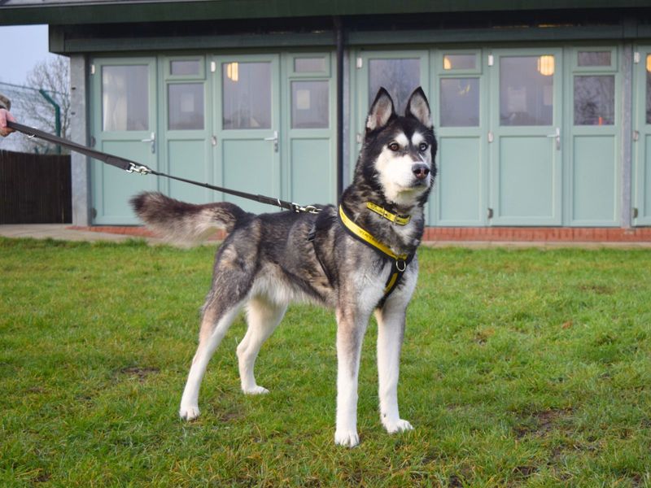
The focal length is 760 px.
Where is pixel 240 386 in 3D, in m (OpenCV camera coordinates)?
(-0.49, 0.82, 4.37)

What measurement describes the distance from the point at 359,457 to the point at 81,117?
32.6 feet

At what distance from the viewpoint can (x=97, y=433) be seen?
356 centimetres

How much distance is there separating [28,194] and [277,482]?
13473mm

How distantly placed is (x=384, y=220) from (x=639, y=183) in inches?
338

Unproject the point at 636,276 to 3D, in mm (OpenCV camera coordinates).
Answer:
(3078, 318, 7504)

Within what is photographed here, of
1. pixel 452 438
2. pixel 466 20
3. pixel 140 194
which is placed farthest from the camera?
pixel 466 20

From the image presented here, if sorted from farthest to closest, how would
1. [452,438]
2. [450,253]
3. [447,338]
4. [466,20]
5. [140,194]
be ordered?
[466,20], [450,253], [447,338], [140,194], [452,438]

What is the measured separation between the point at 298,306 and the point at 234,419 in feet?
8.48

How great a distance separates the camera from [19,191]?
48.9 feet

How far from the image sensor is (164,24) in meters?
11.5

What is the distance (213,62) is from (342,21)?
2.14m

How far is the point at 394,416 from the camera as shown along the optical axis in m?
3.67

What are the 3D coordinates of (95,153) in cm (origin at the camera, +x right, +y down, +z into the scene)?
(-130, -51, 430)

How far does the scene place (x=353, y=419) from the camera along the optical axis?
350 centimetres

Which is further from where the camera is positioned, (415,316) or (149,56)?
(149,56)

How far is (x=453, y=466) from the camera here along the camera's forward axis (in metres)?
3.17

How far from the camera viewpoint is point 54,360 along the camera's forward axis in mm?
4730

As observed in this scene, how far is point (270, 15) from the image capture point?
10.6 metres

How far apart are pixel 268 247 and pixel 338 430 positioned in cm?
99

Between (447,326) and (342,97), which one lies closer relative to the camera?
(447,326)

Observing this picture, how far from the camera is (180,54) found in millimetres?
11742
